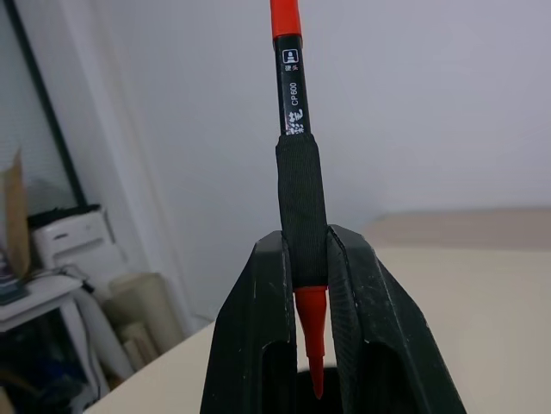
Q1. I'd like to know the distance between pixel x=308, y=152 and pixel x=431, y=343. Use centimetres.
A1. 6.0

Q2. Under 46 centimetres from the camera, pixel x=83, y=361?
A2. no

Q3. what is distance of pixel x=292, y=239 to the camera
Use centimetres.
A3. 9.6

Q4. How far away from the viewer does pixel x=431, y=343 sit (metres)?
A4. 0.060

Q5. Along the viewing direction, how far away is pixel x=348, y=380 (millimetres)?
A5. 67

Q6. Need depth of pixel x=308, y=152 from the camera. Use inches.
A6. 3.9

